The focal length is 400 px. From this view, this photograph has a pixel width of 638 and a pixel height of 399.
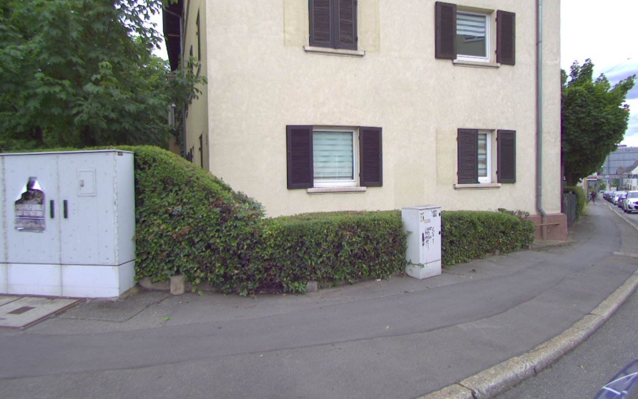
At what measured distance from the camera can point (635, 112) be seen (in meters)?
13.7

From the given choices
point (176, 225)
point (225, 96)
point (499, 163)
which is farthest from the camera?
point (499, 163)

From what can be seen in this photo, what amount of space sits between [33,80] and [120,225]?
9.69 feet

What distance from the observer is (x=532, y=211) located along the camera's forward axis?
9.48 m

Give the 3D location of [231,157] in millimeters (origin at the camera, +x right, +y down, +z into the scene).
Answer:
(-1779, -814, 8062)

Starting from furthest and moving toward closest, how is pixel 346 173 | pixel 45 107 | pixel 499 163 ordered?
pixel 499 163
pixel 346 173
pixel 45 107

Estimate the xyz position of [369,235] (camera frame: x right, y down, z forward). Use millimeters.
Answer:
(687, 480, 5641)

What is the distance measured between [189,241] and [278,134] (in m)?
4.01

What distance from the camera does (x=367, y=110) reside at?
9085 millimetres

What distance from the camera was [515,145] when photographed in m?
10.5

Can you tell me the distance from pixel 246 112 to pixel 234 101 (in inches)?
12.8

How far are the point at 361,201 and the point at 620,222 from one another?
1543 centimetres

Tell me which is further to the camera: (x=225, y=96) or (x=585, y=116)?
(x=585, y=116)

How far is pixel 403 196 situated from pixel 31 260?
24.0ft

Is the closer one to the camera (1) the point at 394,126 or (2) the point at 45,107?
(2) the point at 45,107

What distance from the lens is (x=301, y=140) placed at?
8.47 meters

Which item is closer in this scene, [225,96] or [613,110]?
[225,96]

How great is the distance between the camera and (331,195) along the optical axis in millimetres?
8851

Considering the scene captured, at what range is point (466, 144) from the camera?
10.0 metres

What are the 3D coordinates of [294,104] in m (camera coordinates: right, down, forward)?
(-0.52, -1.95, 8.49)

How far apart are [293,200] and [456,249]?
131 inches

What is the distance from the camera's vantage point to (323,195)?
8774 millimetres

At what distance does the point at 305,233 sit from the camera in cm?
499
